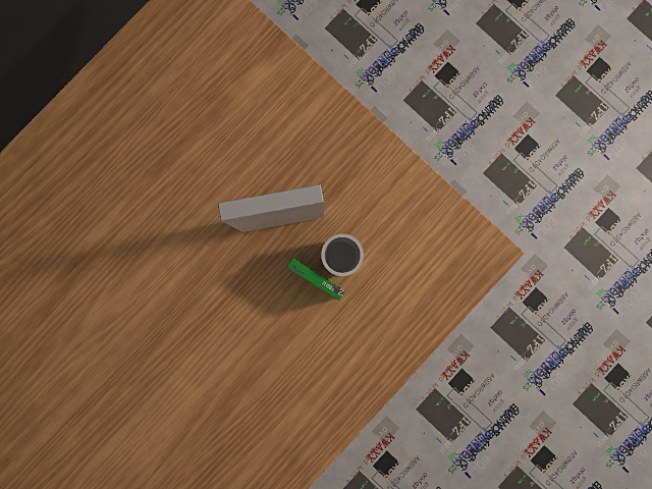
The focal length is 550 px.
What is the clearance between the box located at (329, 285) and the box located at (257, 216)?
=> 0.05 meters
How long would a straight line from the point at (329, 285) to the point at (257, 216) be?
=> 0.14 meters
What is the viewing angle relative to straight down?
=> 3°
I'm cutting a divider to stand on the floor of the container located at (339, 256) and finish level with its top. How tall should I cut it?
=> 0.06 meters
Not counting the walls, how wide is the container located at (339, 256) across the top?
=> 0.04 meters
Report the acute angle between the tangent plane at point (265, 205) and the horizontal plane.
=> 0°
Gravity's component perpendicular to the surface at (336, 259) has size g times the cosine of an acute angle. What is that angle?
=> 0°
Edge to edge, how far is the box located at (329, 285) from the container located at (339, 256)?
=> 0.01 meters
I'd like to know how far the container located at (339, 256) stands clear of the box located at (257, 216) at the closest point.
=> 0.03 meters
